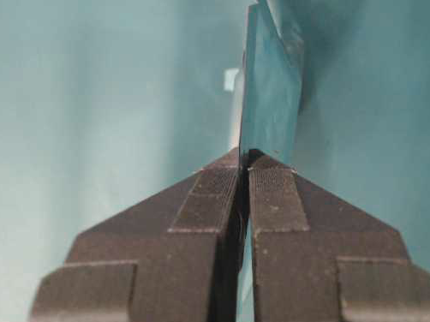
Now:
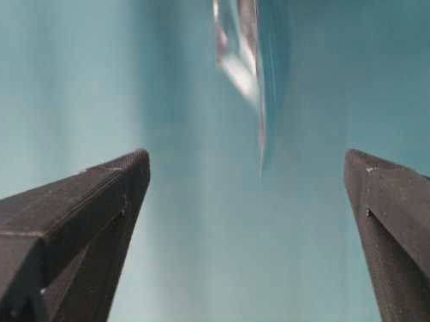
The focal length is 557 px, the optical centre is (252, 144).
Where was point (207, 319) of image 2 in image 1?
out of view
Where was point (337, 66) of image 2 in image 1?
[367, 202]
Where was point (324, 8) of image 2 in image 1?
[365, 146]
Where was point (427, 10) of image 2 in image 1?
out of view
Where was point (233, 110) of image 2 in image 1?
hidden
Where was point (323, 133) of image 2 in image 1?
hidden
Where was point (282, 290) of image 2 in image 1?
out of view
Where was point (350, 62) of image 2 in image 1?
[381, 200]
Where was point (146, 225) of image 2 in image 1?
hidden
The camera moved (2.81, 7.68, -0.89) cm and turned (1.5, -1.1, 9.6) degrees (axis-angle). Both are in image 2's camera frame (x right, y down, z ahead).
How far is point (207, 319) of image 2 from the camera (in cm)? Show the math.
In image 1: out of view, so can't triangulate
Depth by eye ~ 38.2 cm
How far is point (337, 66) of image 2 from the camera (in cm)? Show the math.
In image 1: (367, 202)
Lens distortion: small
Corrected for the turn = (367, 202) rotated by (-1.5, 1.1, -9.6) degrees = (388, 196)
Disparity in y = 196 - 66 = 130 px
Pixels from centre = 196 - 144 = 52 px
Depth = (focal length * move down - pixels from centre * move ahead) / disparity = (557 * 7.68 - 52 * (-0.89)) / 130 = (4277.76 - (-46.28)) / 130 = 4324.04 / 130 = 33.3 cm
